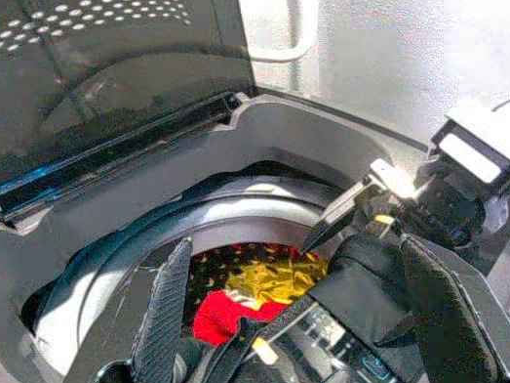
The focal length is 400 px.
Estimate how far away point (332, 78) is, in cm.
89.2
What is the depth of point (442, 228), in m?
0.28
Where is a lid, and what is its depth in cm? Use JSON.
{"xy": [56, 60], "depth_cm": 38.7}
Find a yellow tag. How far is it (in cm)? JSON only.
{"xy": [261, 347], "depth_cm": 24.5}
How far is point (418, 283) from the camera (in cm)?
9.7
